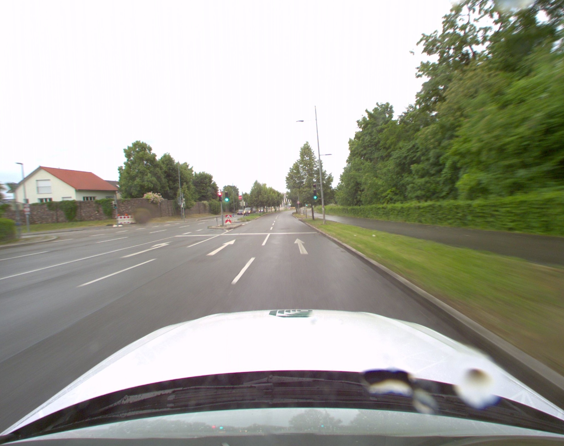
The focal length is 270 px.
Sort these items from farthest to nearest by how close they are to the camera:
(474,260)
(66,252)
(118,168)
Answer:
(118,168)
(66,252)
(474,260)

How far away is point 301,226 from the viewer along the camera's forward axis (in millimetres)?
21256

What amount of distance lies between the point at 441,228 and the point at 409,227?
60.1 inches

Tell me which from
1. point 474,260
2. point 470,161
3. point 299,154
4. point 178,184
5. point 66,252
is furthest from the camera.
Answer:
point 178,184

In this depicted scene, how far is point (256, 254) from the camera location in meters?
8.91

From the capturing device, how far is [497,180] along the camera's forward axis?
11267 mm

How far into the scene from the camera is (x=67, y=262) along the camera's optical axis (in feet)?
27.4

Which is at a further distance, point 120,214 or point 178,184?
point 178,184

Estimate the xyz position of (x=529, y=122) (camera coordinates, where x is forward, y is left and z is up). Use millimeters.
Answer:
(8767, -8512, 3412)

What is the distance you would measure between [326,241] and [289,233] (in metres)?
4.33

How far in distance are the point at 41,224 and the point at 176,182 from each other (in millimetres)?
23530

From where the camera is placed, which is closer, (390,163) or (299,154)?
(390,163)

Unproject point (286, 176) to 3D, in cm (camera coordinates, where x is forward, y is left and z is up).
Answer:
(3257, -54, 569)

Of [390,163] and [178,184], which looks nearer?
[390,163]

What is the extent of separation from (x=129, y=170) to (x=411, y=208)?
4942cm

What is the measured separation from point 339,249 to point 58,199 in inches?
2002

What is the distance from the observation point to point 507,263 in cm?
479

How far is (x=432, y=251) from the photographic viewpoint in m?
6.77

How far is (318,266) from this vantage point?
22.3 feet

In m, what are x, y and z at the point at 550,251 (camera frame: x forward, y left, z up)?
(5.23, -5.37, -0.56)

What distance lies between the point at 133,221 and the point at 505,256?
37805 mm

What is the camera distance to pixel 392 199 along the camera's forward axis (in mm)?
23969

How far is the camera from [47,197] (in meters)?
43.3
